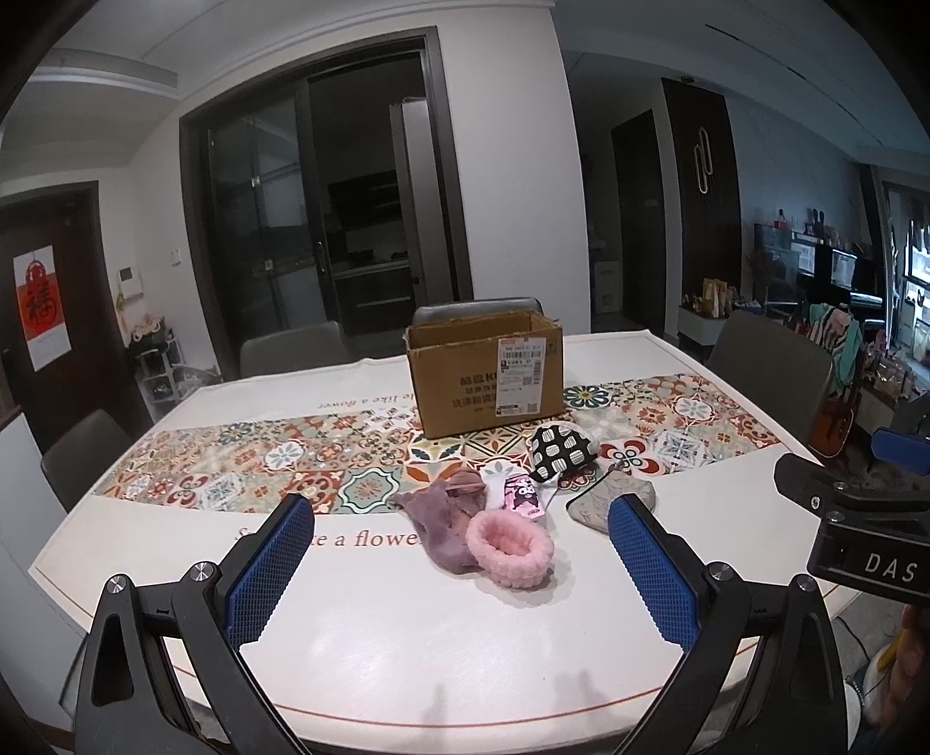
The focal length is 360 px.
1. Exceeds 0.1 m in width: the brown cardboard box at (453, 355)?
Yes.
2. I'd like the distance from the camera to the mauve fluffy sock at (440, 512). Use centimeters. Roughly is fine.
36
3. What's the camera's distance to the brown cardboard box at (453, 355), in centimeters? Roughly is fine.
50
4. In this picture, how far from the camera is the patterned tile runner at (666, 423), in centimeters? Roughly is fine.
51
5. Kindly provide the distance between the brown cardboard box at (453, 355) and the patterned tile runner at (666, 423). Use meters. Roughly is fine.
0.36
